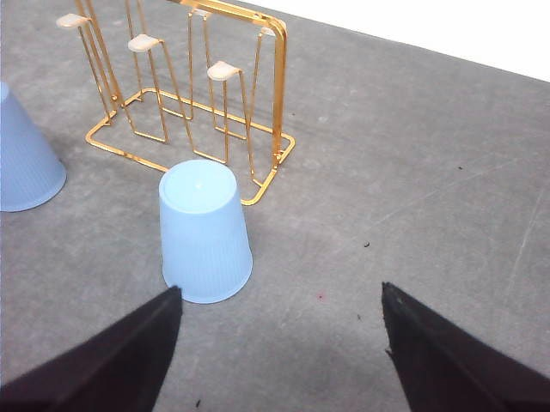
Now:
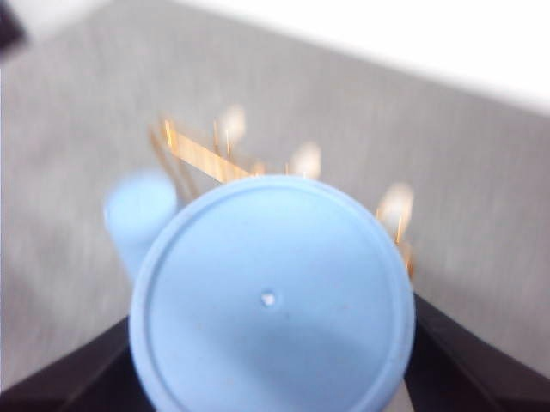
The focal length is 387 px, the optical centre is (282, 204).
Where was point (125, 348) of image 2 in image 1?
on the gripper
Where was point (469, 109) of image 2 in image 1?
[332, 36]
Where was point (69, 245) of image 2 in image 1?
out of view
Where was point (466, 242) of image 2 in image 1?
[332, 110]
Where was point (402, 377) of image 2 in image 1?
on the gripper
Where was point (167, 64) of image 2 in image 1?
out of view
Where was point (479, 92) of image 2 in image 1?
[338, 26]
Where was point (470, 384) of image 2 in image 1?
on the gripper
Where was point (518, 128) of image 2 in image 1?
[366, 47]
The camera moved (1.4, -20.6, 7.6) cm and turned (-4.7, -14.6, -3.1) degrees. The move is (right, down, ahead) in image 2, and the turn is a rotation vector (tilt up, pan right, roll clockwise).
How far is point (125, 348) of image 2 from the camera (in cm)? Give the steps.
Match in image 1: it moves with the camera, so can't triangulate
Depth by eye ≈ 8.2 cm
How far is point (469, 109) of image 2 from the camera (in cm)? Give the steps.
Match in image 1: (332, 36)
Lens distortion: small
Without the rotation = (332, 36) rotated by (4.7, 14.6, 3.1) degrees = (454, -12)
Shift in y = -12 - 109 = -121 px
Pixels from centre = -12 - 204 = -216 px
Depth = (focal length · move down - pixels from centre · move ahead) / shift = (387 · (-20.6) - (-216) · 7.6) / (-121) = (-7972.2 - (-1641.6)) / (-121) = -6330.6 / (-121) = 52.3 cm
